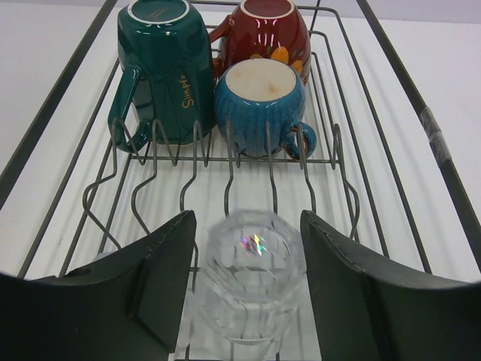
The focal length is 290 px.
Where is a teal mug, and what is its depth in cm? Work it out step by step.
Pixel: (167, 82)
Endpoints: (122, 76), (212, 74)
Apparent size = √((212 - 122)² + (76 - 74)²) = 90 px
Real size ≈ 7.3 cm
Distance from the camera = focal length × real size / apparent size = 290 × 7.3 / 90 = 23.5 cm
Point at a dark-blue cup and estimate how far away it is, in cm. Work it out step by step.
Pixel: (259, 92)
Endpoints: (249, 59), (272, 152)
Apparent size = √((272 - 249)² + (152 - 59)²) = 96 px
Real size ≈ 8.8 cm
Distance from the camera = focal length × real size / apparent size = 290 × 8.8 / 96 = 26.6 cm
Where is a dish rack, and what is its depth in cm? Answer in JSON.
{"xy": [149, 158], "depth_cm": 29.9}
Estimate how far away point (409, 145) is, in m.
0.336
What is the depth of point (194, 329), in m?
0.218
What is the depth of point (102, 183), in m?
0.288
